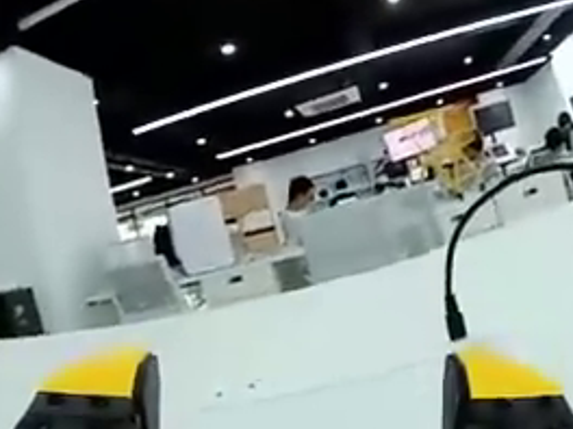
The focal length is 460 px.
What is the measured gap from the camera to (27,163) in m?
2.569

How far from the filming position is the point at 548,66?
4.770 meters

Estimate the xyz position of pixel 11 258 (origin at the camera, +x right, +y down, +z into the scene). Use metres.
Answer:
(-1.726, 0.348, 2.538)

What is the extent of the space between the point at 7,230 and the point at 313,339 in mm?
2677

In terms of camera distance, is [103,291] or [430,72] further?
[430,72]

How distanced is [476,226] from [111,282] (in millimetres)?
1970

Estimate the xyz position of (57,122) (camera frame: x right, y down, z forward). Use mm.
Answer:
(-1662, -610, 2979)

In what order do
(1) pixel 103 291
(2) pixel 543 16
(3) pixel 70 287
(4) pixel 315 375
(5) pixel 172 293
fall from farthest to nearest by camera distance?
(2) pixel 543 16 > (1) pixel 103 291 > (3) pixel 70 287 > (5) pixel 172 293 > (4) pixel 315 375

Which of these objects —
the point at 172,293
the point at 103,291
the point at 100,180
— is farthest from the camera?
the point at 100,180

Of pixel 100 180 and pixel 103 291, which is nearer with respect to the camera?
pixel 103 291

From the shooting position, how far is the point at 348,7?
157.38 inches

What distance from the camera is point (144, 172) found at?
500.5 cm

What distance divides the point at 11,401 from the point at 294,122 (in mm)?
4612

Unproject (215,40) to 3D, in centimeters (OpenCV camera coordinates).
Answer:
(-67.2, -161.7, 403.4)

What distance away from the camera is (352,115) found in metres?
4.858

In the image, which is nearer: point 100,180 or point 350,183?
point 100,180

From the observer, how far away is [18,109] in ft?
8.383

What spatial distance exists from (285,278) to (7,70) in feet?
7.431

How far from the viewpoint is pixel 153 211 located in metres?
5.090

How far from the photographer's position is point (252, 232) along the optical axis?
3.271m

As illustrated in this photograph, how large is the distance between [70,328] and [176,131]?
2915mm

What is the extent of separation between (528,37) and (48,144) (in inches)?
200.18

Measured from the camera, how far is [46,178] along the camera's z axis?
8.999 feet
